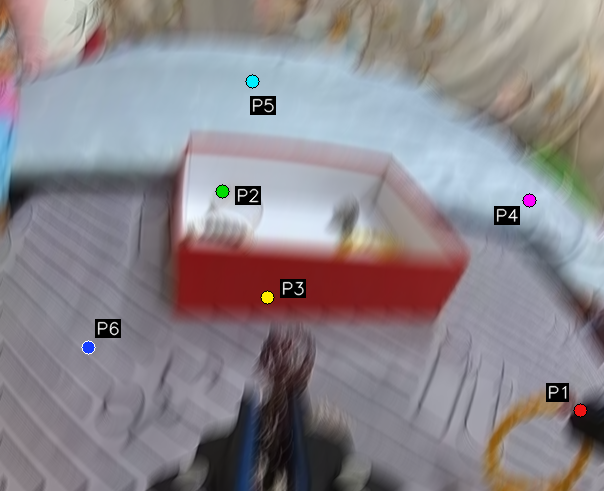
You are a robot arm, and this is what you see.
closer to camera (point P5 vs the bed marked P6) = the bed marked P6
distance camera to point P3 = 26.9 centimetres
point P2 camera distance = 40.6 centimetres
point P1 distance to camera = 13.7 centimetres
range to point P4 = 65.9 centimetres
